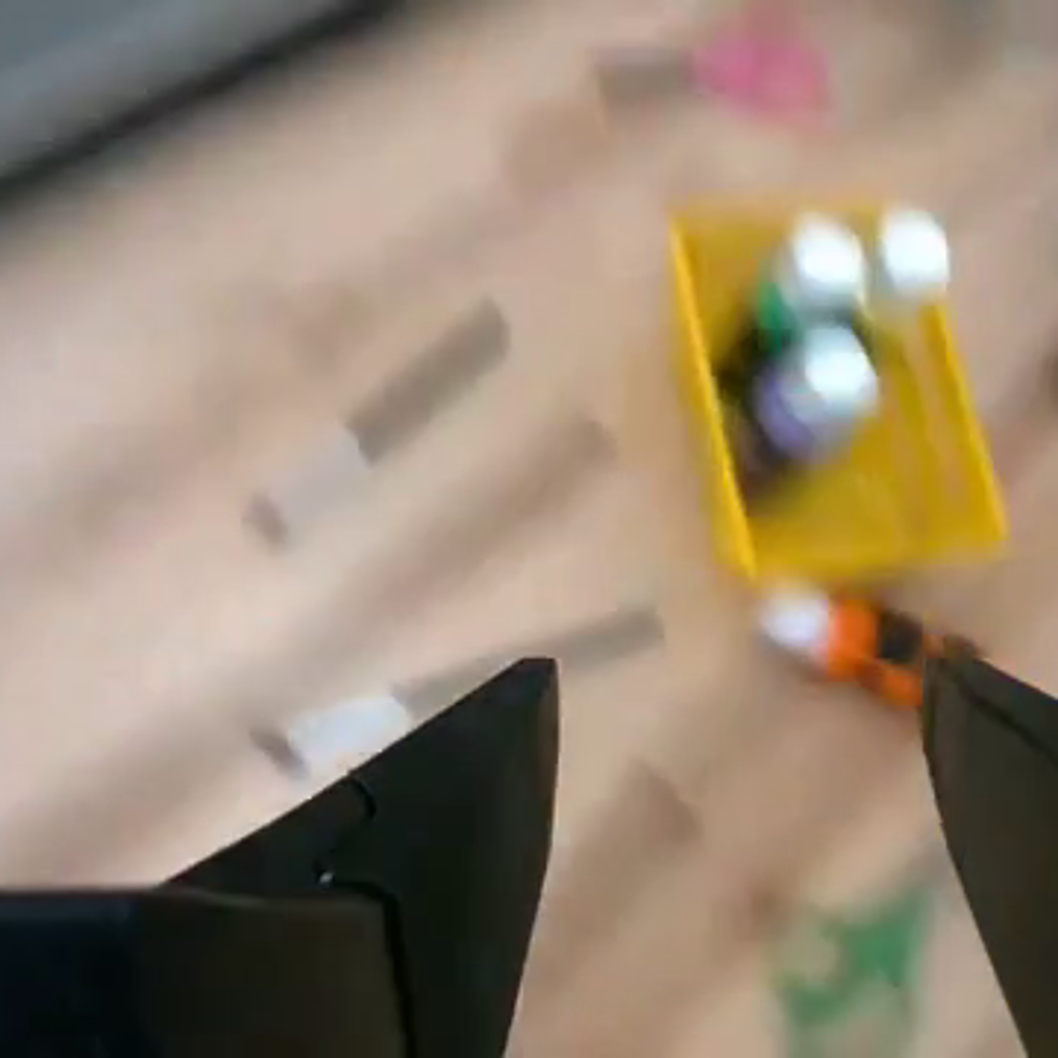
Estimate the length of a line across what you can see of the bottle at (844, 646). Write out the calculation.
Physical span ≈ 3.2 cm
Endpoints: (832, 676), (863, 600)
Span in pixels = √((863 - 832)² + (676 - 600)²) = 82 px
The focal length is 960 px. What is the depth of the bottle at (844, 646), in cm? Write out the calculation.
Depth = focal length × physical span / span in pixels = 960 × 3.2 / 82 = 37.5 cm
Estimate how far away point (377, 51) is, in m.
0.435
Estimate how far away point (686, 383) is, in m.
0.423
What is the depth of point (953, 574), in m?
0.428
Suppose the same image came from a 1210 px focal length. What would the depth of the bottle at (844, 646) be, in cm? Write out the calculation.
Depth = focal length × physical span / span in pixels = 1210 × 3.2 / 82 = 47.2 cm
